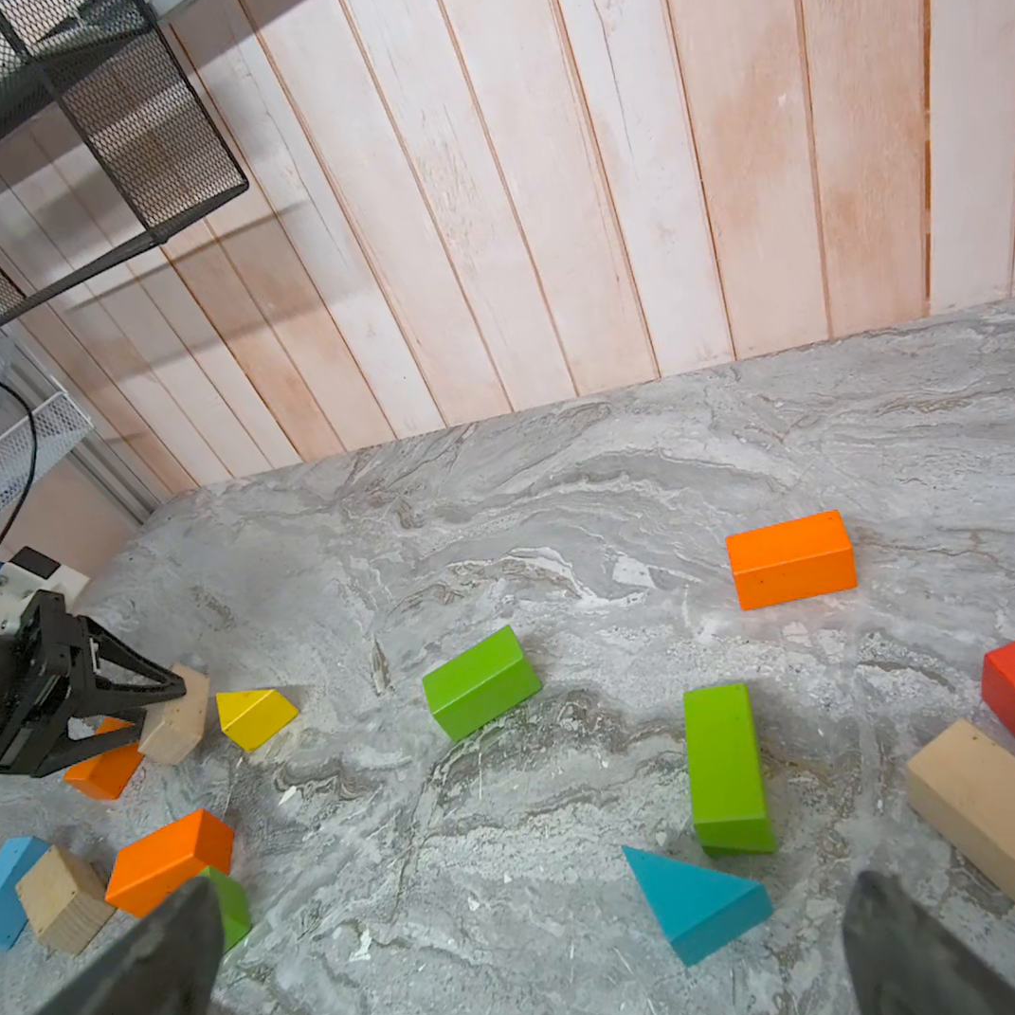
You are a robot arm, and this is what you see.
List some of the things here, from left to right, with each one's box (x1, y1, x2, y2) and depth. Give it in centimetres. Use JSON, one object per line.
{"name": "beige wooden block", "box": [17, 846, 115, 954], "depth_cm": 38.3}
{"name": "orange block", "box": [106, 810, 235, 917], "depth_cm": 36.4}
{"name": "green block", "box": [424, 626, 541, 742], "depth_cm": 36.2}
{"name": "blue block", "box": [623, 847, 773, 966], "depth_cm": 23.6}
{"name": "green block", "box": [684, 684, 777, 853], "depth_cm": 25.9}
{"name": "orange block", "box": [727, 511, 858, 610], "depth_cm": 32.6}

